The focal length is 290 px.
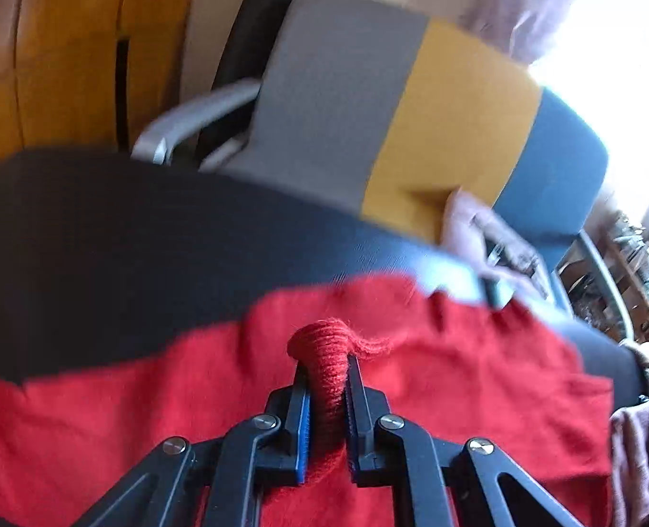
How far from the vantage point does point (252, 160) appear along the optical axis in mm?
774

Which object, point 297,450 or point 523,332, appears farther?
point 523,332

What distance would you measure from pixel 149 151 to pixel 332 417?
0.49 meters

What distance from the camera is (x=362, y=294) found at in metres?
0.24

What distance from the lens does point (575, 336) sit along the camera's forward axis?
0.31m

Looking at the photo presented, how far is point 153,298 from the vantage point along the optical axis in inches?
8.31

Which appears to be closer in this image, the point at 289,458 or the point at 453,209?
the point at 289,458

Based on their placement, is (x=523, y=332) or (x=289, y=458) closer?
(x=289, y=458)

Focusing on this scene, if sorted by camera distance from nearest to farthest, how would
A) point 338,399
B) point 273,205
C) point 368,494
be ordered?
point 338,399
point 368,494
point 273,205

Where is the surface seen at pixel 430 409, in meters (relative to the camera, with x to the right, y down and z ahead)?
(0.077, 0.105, 0.187)

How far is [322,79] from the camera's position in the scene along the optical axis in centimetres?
68.9

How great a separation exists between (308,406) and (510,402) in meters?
0.22

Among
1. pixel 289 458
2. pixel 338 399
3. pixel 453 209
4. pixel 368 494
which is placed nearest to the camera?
pixel 289 458

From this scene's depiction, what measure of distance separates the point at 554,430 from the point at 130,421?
350mm

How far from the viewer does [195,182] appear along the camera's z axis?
0.32m

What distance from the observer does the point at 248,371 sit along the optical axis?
176 mm

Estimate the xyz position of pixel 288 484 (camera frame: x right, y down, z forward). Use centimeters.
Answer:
(-1.0, 5.9, 6.4)

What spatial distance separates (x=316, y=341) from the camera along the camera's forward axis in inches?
4.43

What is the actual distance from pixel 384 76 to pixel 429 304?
0.66 meters

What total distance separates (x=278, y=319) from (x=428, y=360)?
122 mm

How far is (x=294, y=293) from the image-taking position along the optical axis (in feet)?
0.76

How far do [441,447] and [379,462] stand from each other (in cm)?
1.9

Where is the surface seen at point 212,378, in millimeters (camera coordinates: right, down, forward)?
(-70, 70, 165)
